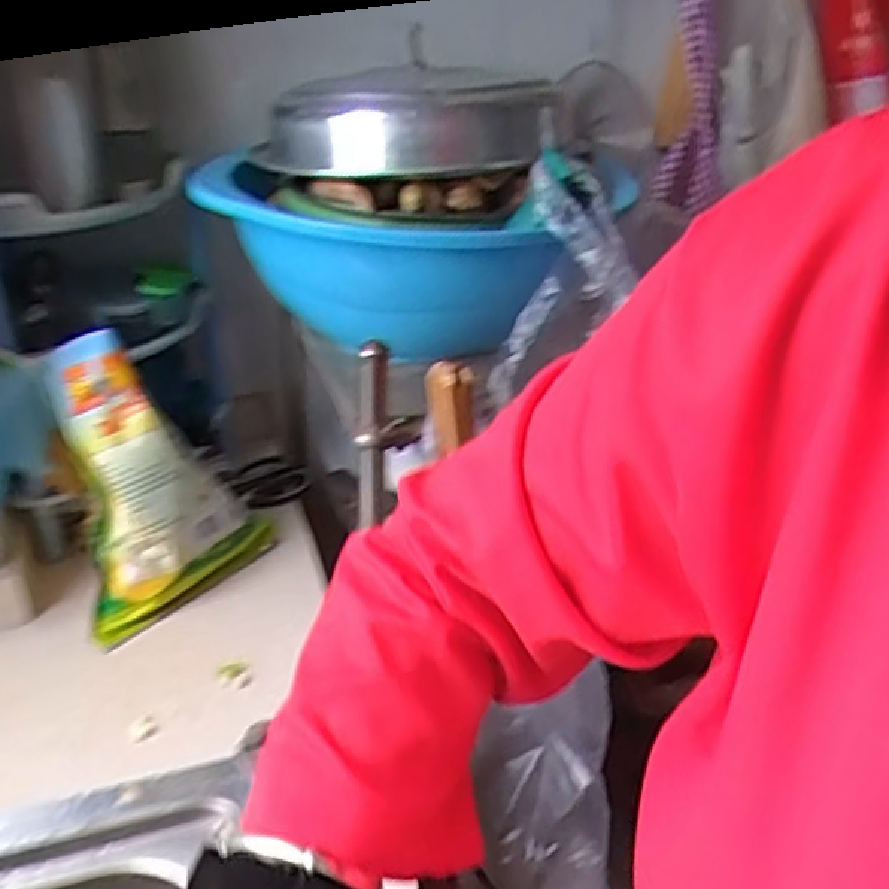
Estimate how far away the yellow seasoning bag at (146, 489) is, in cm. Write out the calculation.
Edge pixels: (45, 356), (197, 595)
Physical size ≈ 24.9 cm
Size in the image = sqrt((197 - 45)^2 + (595 - 356)^2) = 283 px
Focal length ≈ 830 px
Depth = focal length * physical size / size in the image = 830 * 24.9 / 283 = 73.0 cm
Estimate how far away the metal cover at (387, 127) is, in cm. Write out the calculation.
Edge pixels: (270, 113), (551, 103)
Physical size ≈ 23.7 cm
Size in the image = sqrt((551 - 270)^2 + (113 - 103)^2) = 281 px
Depth = focal length * physical size / size in the image = 830 * 23.7 / 281 = 70.0 cm
